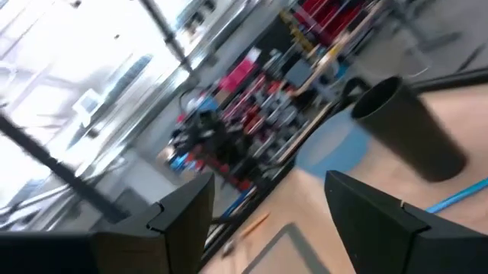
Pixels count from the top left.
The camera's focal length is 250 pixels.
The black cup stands 130 mm high.
